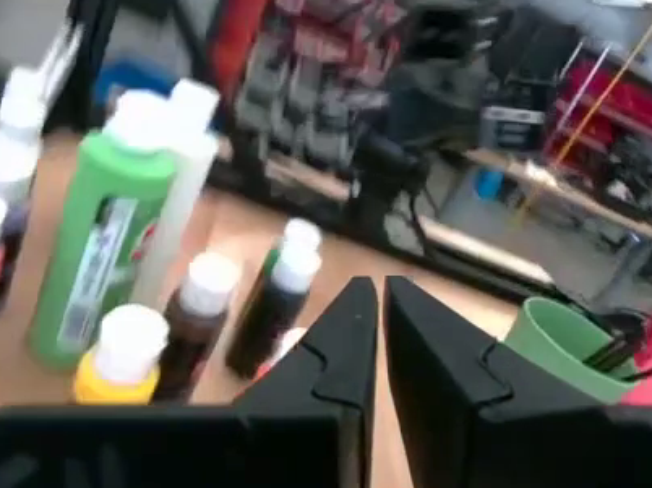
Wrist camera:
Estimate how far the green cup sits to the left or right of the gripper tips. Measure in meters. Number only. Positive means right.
+0.14

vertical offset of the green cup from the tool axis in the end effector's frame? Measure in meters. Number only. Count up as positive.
-0.15

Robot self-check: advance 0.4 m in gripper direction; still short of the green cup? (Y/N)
N

